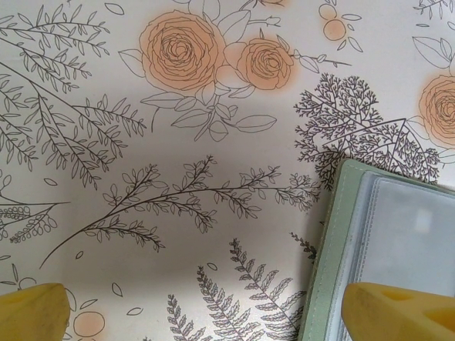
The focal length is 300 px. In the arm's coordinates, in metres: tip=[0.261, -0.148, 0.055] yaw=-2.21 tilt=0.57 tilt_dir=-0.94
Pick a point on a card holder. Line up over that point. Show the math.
Card holder: pixel (393, 231)
Going straight down, the gripper lands at: (198, 269)
Gap right in the image ~ 0.091 m
Gap up in the image ~ 0.015 m
Image right, in the arm's axes = (cos(yaw), sin(yaw)) = (cos(-2.21), sin(-2.21)) = (-0.597, -0.803)
Image up, in the arm's axes = (-sin(yaw), cos(yaw)) = (0.803, -0.597)
Move = gap right * image right + gap up * image up = 0.091 * (-0.597, -0.803) + 0.015 * (0.803, -0.597) = (-0.042, -0.082) m
Goal = tip + move = (0.261, -0.148) + (-0.042, -0.082) = (0.219, -0.230) m
Distance to move = sqrt((-0.042)**2 + (-0.082)**2) = 0.092 m
Lined up before the move (within 0.02 m)? 0.092 >= 0.02, so no
